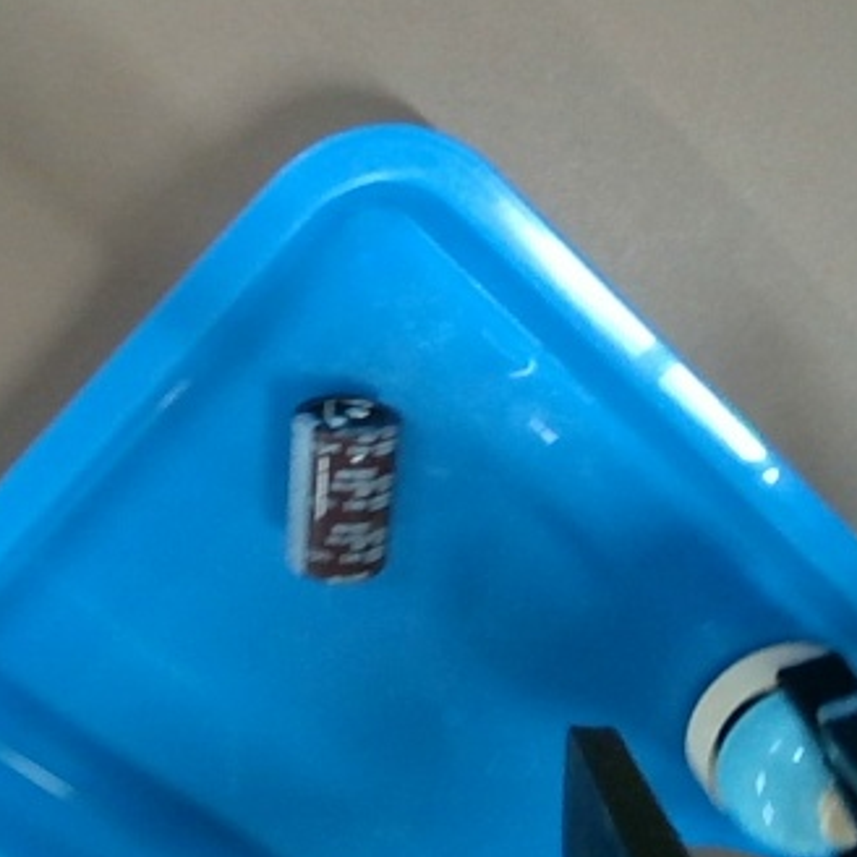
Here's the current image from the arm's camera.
Q1. How wide is the capacitor from the gripper's point of view? Round it.
A1. 3 centimetres.

Q2. What does the capacitor measure lengthwise? Round it.
A2. 5 centimetres.

Q3. Work out how far the capacitor is from the camera's viewpoint. Round it.
A3. 27 centimetres.

